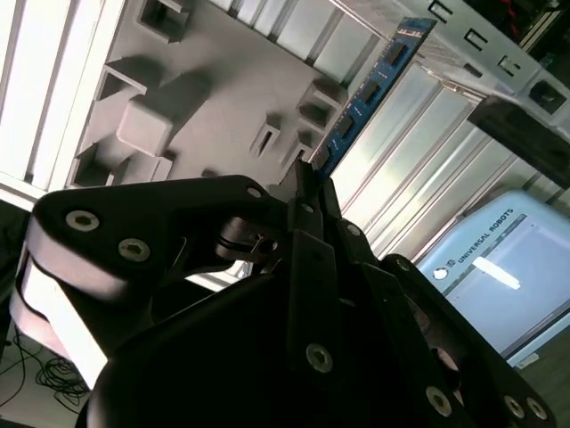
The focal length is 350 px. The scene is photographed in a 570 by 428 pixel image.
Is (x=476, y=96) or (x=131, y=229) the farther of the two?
(x=476, y=96)

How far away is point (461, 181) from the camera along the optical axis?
38.3 centimetres

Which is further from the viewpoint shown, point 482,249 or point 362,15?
point 482,249

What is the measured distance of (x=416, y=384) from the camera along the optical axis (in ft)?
0.230

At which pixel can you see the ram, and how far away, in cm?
(370,89), 15.2 cm

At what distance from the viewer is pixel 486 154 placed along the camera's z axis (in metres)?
0.367

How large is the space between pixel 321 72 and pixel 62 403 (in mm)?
2107

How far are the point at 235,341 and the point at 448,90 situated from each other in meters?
0.343

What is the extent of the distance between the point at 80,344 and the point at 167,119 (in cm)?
16.1

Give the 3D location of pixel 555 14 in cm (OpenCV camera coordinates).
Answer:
(21.5, -15.6, 27.7)

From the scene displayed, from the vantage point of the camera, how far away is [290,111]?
34.0 cm

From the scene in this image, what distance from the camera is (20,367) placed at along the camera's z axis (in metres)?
1.604

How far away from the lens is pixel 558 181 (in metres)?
0.233

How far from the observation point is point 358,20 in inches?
11.79

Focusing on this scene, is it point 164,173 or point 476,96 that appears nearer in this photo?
point 476,96

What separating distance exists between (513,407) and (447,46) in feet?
0.496

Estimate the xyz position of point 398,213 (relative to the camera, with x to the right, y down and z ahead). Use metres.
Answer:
(0.131, 0.003, 0.403)

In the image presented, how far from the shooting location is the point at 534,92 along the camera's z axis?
17.2 centimetres
